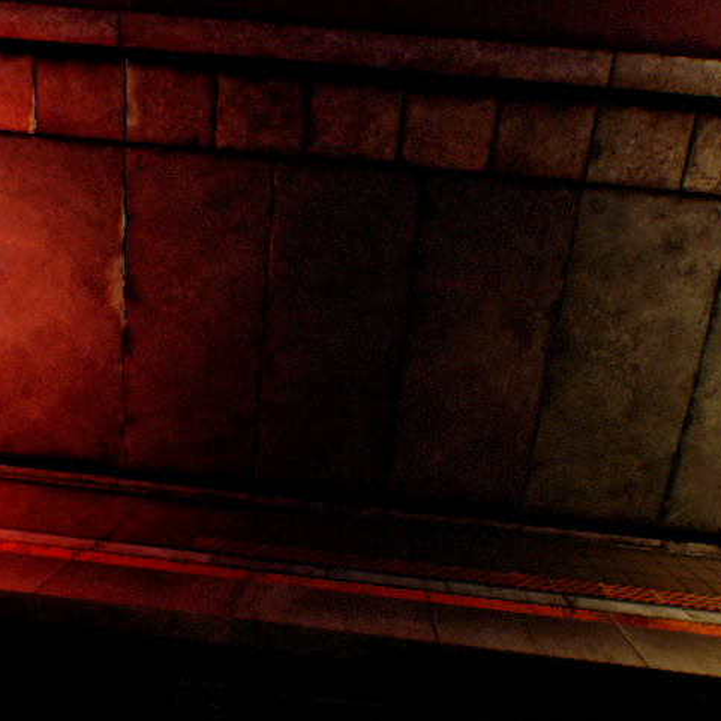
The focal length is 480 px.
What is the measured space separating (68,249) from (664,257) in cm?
813

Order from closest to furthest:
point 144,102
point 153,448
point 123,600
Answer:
point 123,600, point 144,102, point 153,448

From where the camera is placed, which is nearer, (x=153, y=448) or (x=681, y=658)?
(x=681, y=658)

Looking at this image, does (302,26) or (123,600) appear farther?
(302,26)

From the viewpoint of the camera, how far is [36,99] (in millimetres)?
6378

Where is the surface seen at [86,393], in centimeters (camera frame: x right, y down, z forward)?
(-410, 51, 690)

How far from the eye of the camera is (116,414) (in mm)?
6948

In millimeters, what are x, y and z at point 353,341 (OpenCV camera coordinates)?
(-124, -253, 6834)

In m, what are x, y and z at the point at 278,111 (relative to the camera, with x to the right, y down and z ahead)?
(-1.09, -3.19, 6.40)

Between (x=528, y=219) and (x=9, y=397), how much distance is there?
786cm

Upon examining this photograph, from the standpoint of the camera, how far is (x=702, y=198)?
6.62m

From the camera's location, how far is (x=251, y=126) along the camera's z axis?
21.1 ft

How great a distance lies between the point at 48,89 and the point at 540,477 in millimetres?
8583

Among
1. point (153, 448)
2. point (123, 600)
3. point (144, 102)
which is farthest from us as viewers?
point (153, 448)

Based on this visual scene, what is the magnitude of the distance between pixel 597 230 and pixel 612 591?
456 centimetres

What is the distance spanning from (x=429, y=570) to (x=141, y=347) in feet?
16.4

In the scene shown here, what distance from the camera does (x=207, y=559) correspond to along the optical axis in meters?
5.35

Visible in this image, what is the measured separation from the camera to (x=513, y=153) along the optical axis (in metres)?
6.49

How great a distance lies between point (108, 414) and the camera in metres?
6.95

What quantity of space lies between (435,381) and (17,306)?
242 inches

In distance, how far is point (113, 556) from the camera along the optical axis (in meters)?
5.19

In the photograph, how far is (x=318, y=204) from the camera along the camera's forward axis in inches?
259
